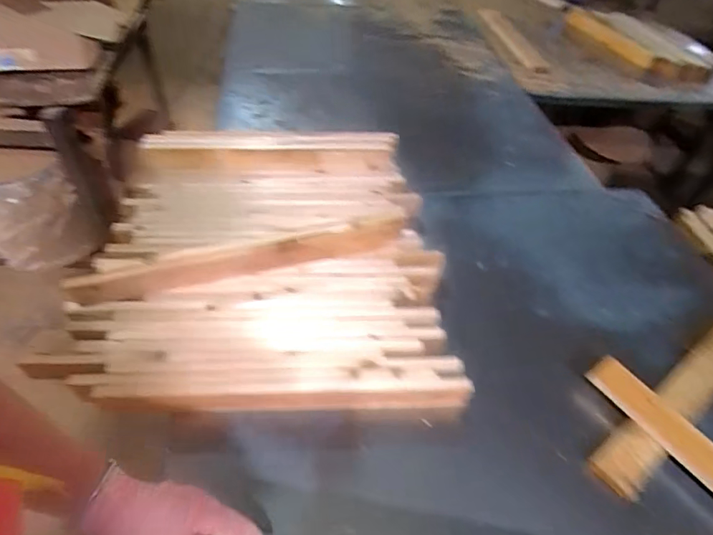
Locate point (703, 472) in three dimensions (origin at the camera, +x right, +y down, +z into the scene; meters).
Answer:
(0.453, 0.268, 0.595)

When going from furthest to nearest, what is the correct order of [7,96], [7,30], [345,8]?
1. [345,8]
2. [7,30]
3. [7,96]

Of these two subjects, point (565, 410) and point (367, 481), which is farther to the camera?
point (565, 410)

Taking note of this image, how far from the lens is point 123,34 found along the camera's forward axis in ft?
5.251

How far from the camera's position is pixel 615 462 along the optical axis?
60.5 centimetres

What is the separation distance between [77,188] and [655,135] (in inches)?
101.81

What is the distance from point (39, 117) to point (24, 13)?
0.415 m

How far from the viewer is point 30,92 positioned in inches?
45.41

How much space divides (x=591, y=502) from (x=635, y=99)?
53.73 inches

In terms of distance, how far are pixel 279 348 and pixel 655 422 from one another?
0.537 meters

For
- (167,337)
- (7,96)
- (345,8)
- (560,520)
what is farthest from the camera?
(345,8)

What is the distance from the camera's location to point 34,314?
1.611 metres

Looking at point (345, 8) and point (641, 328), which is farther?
point (345, 8)

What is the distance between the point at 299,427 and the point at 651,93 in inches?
61.13

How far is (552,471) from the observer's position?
1.962 feet

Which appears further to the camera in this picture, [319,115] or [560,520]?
[319,115]

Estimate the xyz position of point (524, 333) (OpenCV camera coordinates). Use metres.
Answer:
(0.281, 0.110, 0.749)

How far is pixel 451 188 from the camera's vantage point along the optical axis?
0.979 m

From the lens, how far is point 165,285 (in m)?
0.683

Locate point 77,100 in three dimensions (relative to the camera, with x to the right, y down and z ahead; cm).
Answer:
(-76.5, -45.5, 117.5)

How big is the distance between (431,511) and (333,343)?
0.248 metres

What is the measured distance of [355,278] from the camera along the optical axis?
0.738m

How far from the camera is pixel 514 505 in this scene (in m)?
0.564
